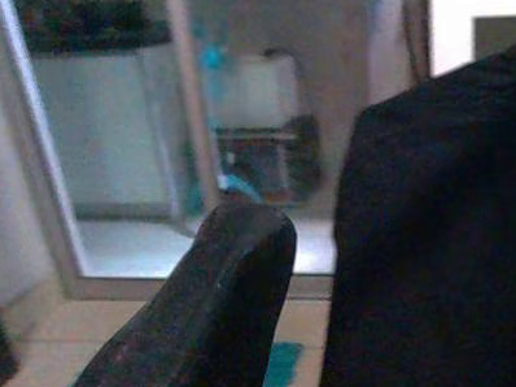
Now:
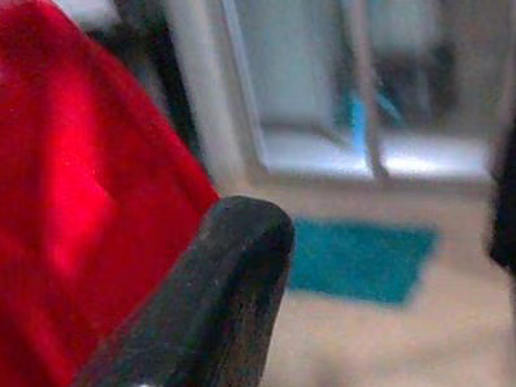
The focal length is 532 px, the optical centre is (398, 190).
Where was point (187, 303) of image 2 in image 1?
on the gripper
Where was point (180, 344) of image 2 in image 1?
on the gripper
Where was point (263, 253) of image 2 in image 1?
on the gripper
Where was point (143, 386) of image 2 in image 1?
on the gripper
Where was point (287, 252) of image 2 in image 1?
on the gripper
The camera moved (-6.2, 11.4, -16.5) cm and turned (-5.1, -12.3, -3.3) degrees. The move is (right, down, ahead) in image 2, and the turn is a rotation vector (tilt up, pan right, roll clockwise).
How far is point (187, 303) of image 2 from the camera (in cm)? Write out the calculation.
Match in image 1: it moves with the camera, so can't triangulate
Depth by eye: about 6.6 cm
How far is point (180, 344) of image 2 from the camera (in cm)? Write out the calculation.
Match in image 1: it moves with the camera, so can't triangulate
Depth by eye: about 6.0 cm
